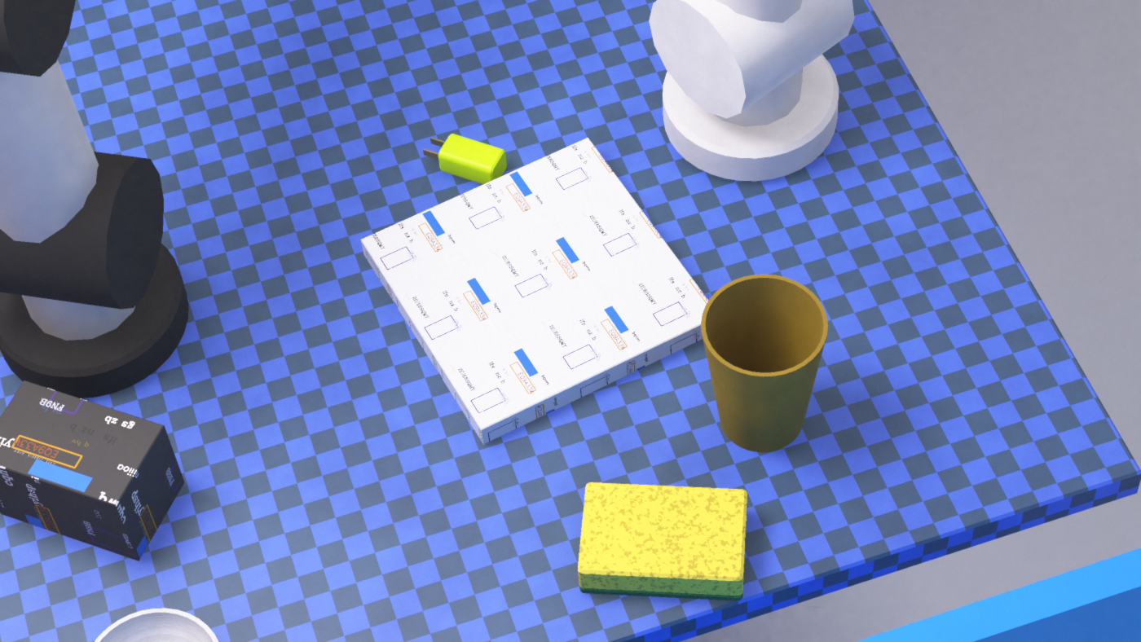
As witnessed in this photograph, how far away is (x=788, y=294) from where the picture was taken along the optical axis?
5.066ft

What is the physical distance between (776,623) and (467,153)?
85.8 cm

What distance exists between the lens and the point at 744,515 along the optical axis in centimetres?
152.6

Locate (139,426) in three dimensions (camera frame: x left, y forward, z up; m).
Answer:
(0.294, 1.540, -0.072)

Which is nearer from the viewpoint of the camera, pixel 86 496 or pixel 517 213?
pixel 86 496

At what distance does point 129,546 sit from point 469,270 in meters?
0.32

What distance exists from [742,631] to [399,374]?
86.4 cm

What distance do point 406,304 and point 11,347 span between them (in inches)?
11.28

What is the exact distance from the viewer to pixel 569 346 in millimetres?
1627

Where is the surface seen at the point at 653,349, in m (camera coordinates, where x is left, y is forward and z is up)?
(-0.060, 1.626, -0.021)

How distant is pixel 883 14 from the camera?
2.92 m

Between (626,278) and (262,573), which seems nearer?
(262,573)

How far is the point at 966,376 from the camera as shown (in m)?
1.62

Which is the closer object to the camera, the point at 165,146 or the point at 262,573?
the point at 262,573

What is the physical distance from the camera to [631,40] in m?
1.83

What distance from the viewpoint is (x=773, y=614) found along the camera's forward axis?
240.9 cm

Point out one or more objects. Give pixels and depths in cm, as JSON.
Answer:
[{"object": "box", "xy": [85, 470], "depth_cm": 152.1}, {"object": "plug", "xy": [469, 159], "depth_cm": 173.2}]

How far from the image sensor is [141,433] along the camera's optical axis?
1536 mm
